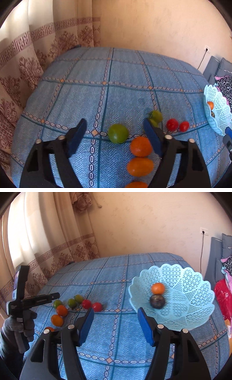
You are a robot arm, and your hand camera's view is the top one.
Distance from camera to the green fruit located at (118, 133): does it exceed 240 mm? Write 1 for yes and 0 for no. 0
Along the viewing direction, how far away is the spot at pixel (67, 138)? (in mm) 65
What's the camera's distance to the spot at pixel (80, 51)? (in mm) 363
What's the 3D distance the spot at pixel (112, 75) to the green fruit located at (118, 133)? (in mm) 170
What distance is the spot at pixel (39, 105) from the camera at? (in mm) 167
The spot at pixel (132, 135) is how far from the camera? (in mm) 155
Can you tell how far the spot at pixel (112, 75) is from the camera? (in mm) 252
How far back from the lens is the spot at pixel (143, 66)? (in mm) 302
